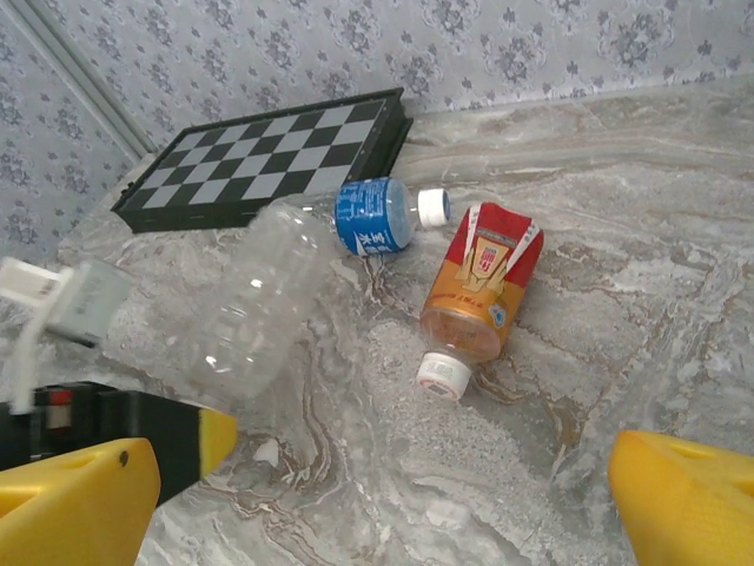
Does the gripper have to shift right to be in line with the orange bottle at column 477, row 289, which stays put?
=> yes
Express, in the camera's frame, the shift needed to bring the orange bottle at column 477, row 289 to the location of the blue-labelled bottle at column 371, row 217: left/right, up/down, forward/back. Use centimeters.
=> left 6.6, then up 5.6, then forward 8.7
